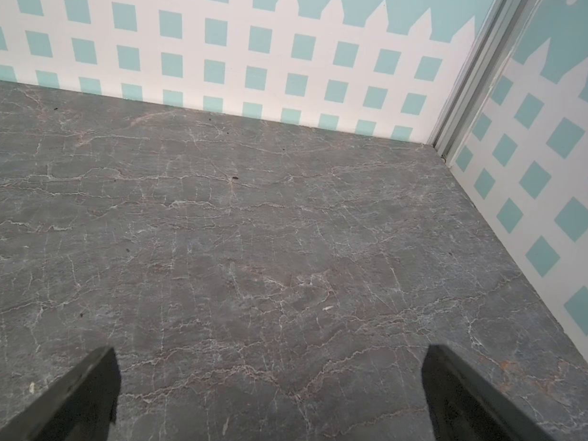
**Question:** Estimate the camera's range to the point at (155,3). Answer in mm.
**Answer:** 378 mm

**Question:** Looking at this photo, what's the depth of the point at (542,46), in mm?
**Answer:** 370 mm

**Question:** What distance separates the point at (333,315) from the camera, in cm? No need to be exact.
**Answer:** 25 cm

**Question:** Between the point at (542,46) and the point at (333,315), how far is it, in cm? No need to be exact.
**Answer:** 38 cm

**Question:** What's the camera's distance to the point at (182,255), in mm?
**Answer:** 253 mm

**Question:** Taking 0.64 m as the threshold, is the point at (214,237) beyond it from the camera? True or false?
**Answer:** false

